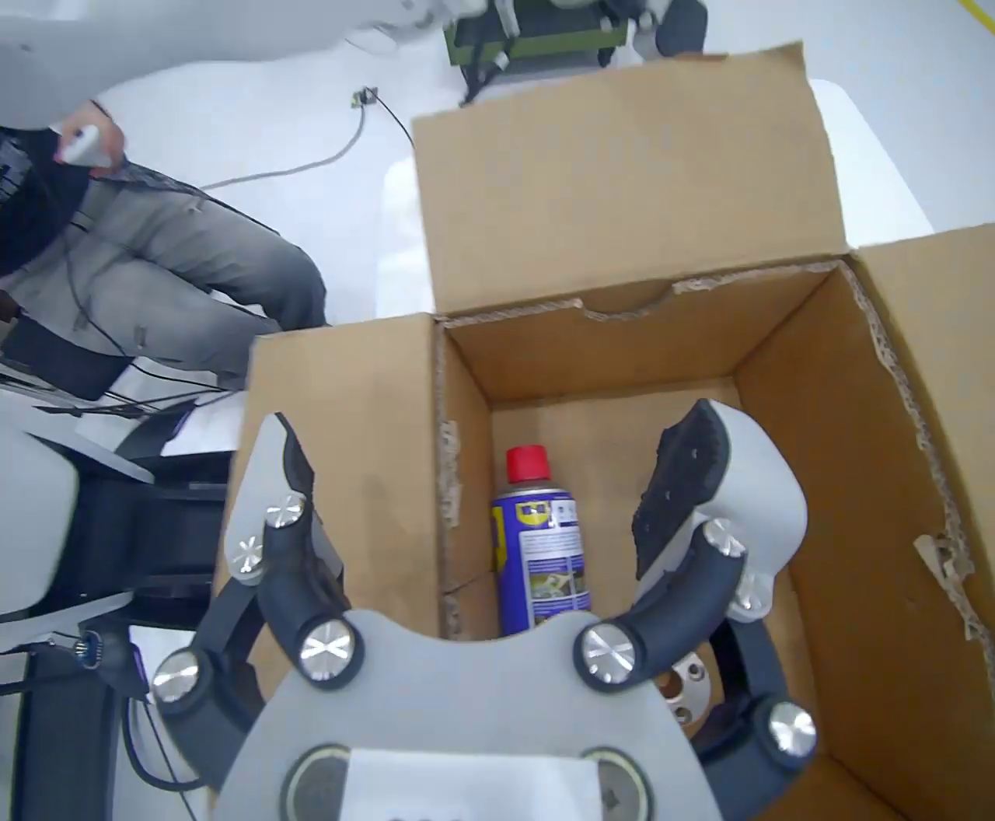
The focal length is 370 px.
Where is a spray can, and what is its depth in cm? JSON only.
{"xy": [537, 531], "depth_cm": 25.6}
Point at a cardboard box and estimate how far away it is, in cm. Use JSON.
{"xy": [637, 246], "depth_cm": 20.1}
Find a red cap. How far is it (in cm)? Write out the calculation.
Pixel: (526, 462)
Edge pixels: (507, 466), (548, 461)
Apparent size = sqrt((548 - 507)^2 + (466 - 461)^2) = 41 px
True size ≈ 3.2 cm
Depth = focal length * true size / apparent size = 370 * 3.2 / 41 = 28.9 cm
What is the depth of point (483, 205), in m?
0.215
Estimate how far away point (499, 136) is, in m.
0.211
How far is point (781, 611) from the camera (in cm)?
25.8
